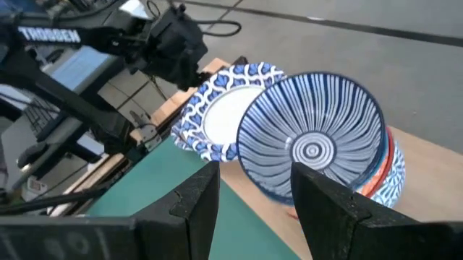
How far does the camera sit from the bowl ahead at pixel (312,123) (cm)? Use a full sentence.
Answer:
The estimated depth of the bowl ahead at pixel (312,123) from the camera is 23.0cm.
what's the side-to-side gap from the fingers to the bowl ahead at pixel (312,123)
(Unit: cm) Use a full sentence.
Answer:
The side-to-side move that centers the gripper on the bowl ahead at pixel (312,123) is 6.6cm to the right.
